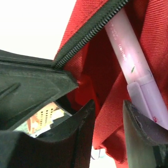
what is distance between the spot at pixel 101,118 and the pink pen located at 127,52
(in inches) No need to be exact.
3
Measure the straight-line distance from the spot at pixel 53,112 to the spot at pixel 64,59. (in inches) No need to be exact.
13
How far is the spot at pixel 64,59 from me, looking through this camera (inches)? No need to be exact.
4
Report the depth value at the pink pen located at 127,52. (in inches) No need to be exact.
5
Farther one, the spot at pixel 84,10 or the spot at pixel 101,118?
spot at pixel 101,118
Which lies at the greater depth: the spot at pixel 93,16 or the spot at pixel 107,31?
spot at pixel 107,31
